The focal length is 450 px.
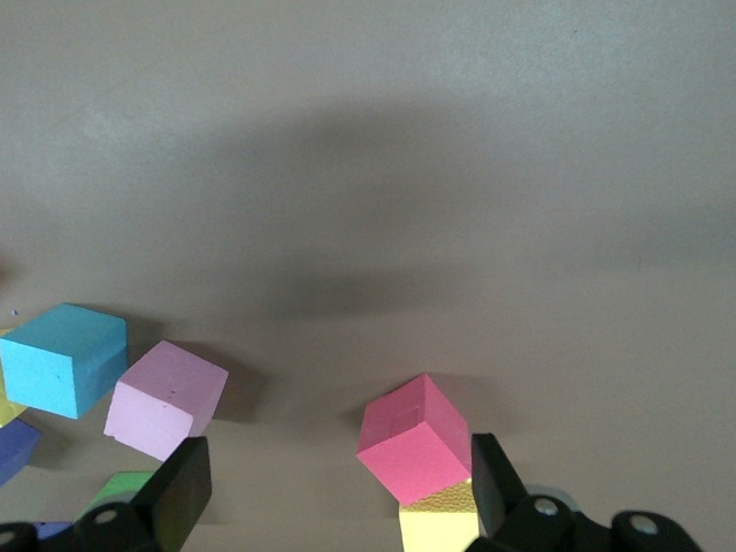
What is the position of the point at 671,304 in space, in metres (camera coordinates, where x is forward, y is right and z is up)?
(0.303, 0.206, -0.018)

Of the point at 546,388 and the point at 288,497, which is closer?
the point at 546,388

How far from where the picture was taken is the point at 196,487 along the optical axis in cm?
13.8

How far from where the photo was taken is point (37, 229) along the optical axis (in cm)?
35.4

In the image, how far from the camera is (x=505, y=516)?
112mm

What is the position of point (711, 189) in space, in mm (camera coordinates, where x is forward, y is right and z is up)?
(272, 211, 55)

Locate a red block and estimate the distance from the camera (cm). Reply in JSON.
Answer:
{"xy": [416, 438], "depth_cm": 30.5}

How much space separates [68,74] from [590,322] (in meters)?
0.40

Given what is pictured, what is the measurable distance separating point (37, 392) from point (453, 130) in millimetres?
362

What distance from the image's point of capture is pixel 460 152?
28.6 centimetres

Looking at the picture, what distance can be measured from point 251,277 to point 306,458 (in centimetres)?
17.9

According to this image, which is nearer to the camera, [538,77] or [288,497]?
[538,77]

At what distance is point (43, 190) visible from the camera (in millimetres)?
340

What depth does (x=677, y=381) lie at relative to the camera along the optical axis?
12.76 inches

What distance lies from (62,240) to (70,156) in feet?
0.23

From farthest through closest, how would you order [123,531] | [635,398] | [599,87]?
[635,398], [599,87], [123,531]

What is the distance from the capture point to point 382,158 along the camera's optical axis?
294 millimetres

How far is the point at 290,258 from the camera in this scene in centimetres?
33.1
